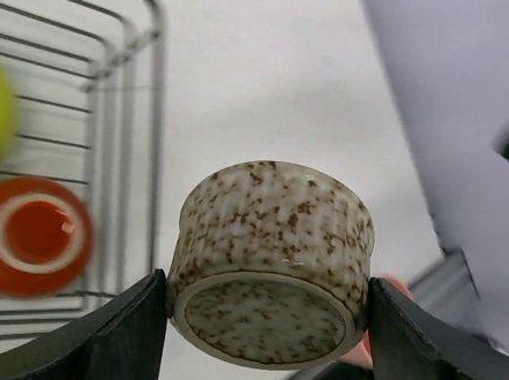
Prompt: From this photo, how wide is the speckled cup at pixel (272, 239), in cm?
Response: About 5.9 centimetres.

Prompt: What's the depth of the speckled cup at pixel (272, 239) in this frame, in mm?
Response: Approximately 120 millimetres.

